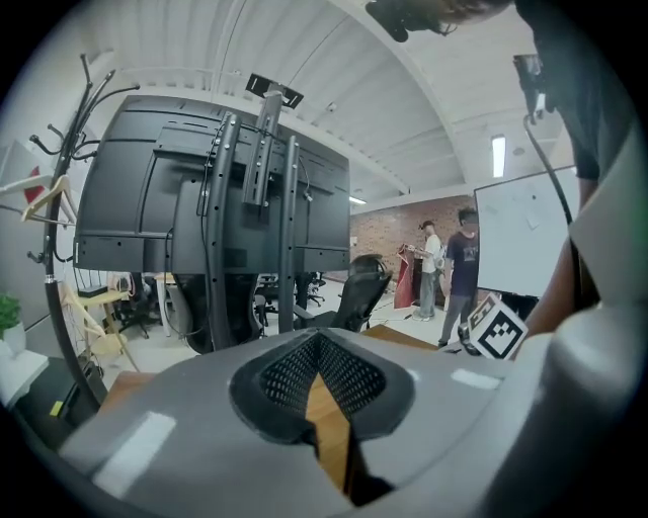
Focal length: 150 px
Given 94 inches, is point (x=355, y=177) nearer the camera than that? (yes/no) no
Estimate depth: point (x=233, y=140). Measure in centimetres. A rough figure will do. 32 centimetres
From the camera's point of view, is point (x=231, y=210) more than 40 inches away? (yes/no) no
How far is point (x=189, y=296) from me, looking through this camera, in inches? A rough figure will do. 28 inches
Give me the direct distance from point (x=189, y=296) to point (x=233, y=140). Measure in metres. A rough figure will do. 0.84 metres
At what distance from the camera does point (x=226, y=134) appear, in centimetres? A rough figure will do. 31 centimetres
